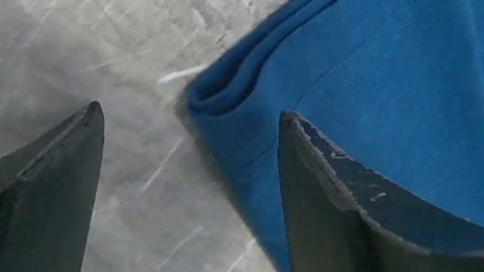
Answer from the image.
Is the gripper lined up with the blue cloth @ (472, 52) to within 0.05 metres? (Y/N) N
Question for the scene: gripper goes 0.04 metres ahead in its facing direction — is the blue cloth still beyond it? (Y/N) Y
